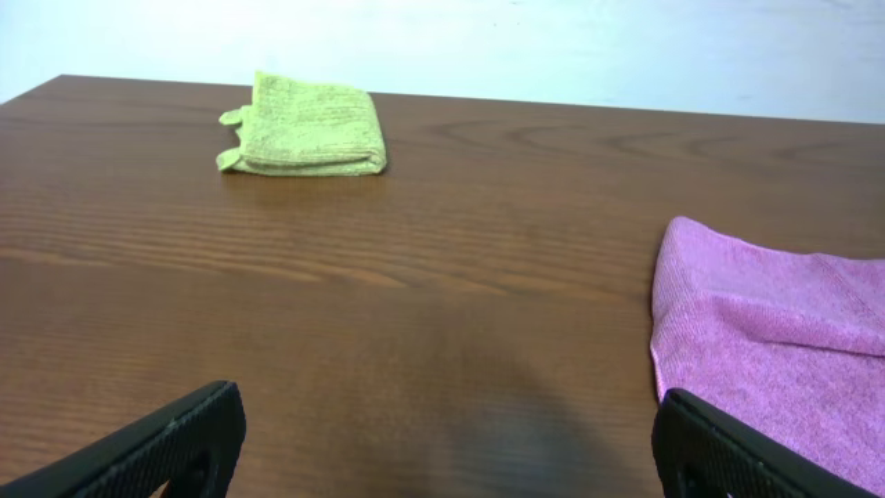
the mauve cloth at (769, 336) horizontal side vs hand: right
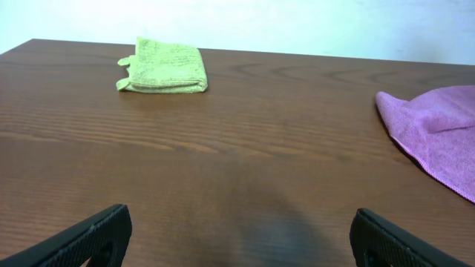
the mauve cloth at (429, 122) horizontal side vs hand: right
